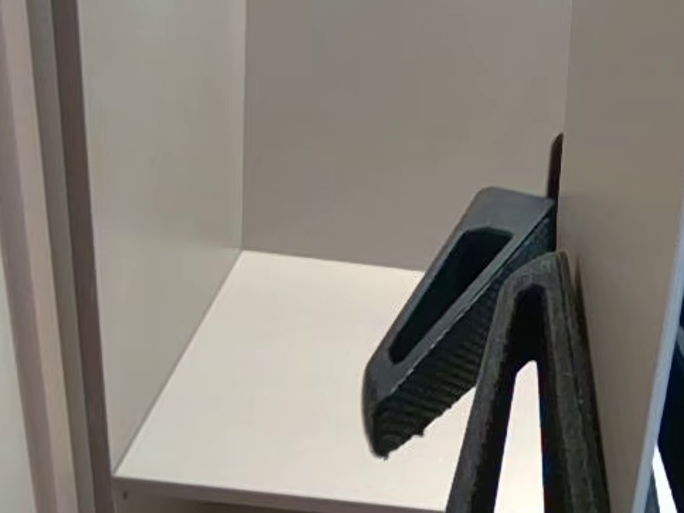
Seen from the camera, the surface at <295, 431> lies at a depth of 83.5 centimeters.
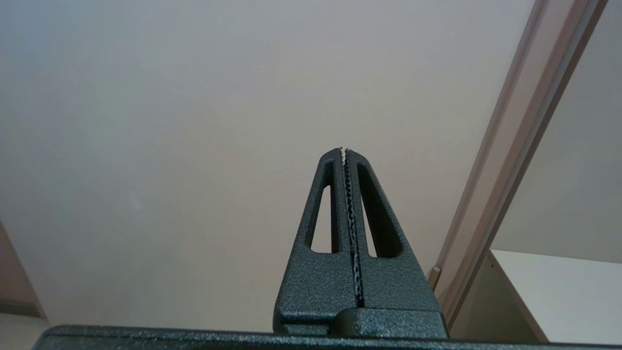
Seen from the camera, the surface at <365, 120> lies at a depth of 48.9 centimeters.
